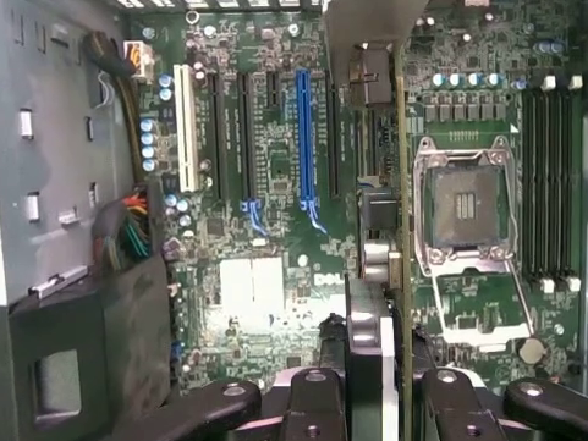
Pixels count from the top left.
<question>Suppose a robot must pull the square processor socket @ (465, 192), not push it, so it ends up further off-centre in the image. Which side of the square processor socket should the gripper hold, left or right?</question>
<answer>Right.</answer>
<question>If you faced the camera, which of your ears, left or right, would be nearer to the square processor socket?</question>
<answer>Left.</answer>
